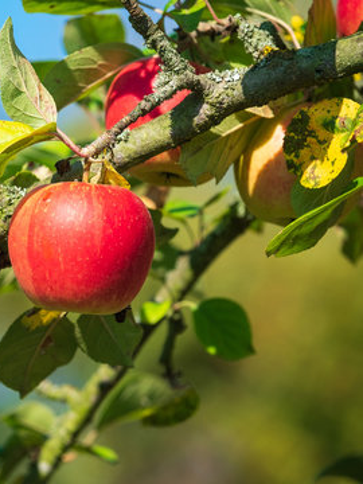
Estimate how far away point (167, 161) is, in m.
2.29
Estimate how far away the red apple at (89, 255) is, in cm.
216.1
